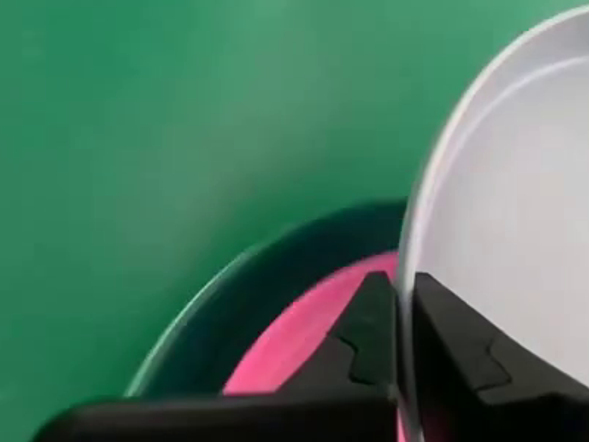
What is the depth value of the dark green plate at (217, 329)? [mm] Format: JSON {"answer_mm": 179}
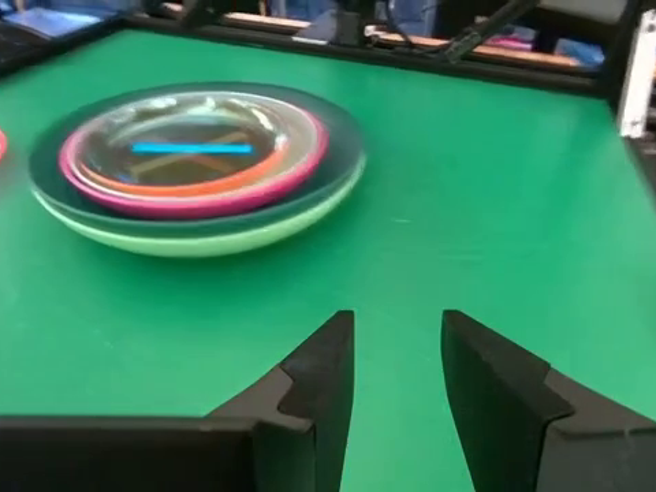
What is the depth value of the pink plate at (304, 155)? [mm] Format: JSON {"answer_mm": 333}
